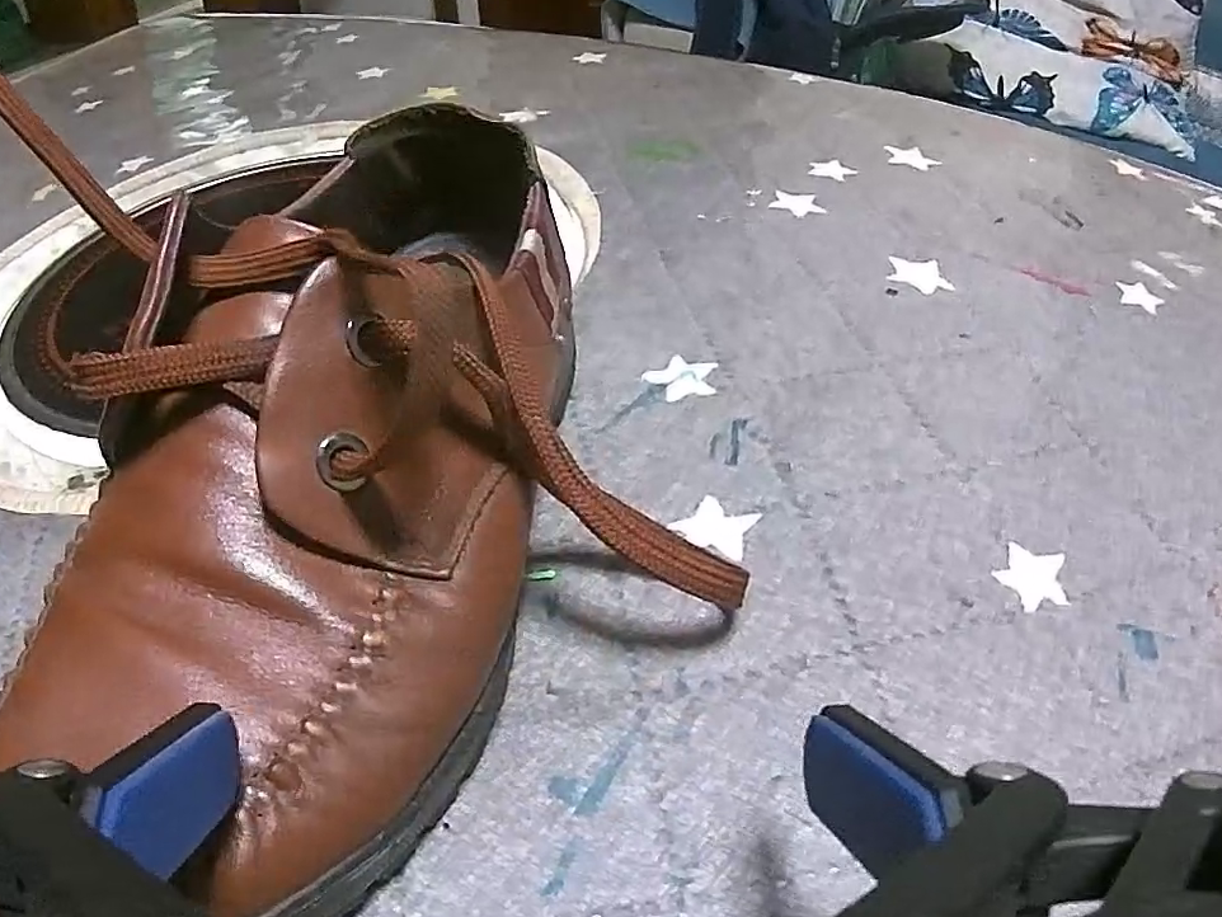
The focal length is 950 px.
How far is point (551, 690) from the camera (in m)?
0.21
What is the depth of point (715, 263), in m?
0.35
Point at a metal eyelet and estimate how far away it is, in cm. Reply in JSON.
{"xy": [332, 447], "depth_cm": 18.1}
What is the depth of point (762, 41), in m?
1.15
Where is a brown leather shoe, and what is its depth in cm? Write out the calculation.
Pixel: (339, 379)
Opposite edges: (133, 321), (478, 754)
Size in the image = sqrt((478 - 133)^2 + (754 - 321)^2) = 554 px
Real size: about 11.5 cm
Distance = focal length * real size / size in the image = 950 * 11.5 / 554 = 19.7 cm
